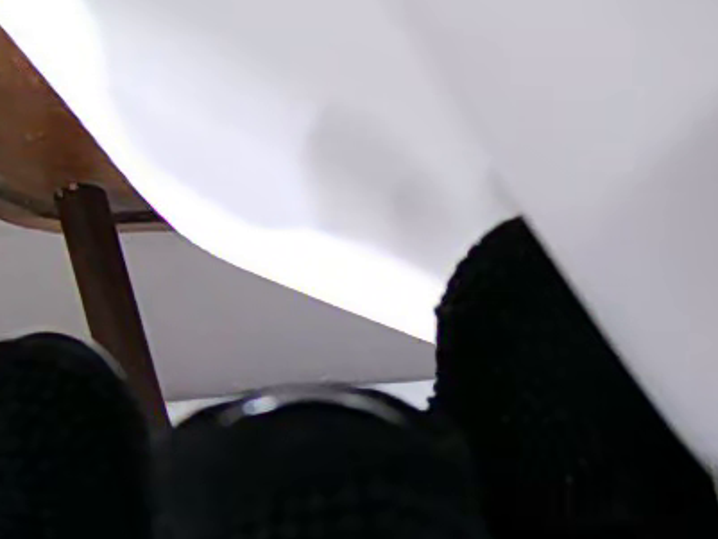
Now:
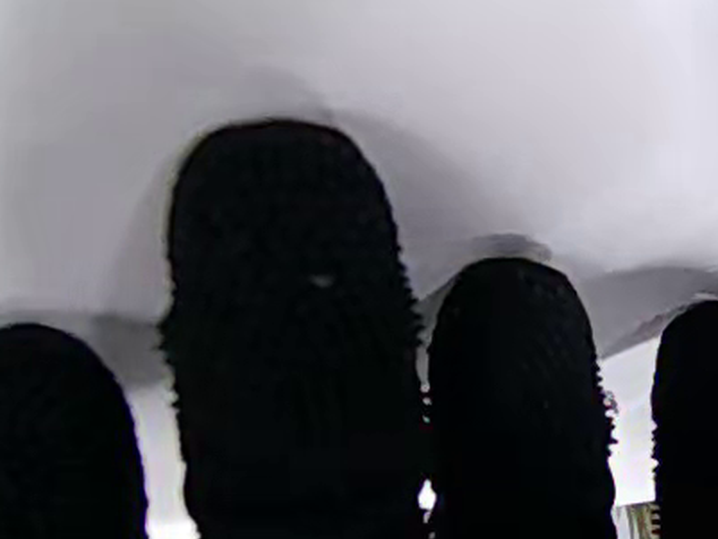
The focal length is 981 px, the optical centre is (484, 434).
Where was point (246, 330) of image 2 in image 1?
moved
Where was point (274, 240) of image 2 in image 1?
moved
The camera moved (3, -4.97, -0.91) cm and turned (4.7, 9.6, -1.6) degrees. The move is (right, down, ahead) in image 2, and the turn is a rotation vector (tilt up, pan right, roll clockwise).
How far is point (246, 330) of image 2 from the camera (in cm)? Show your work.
In image 1: it moved, so can't triangulate
Depth ~ 7.4 cm
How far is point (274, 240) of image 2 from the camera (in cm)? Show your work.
In image 1: it moved, so can't triangulate
Depth ~ 7.5 cm
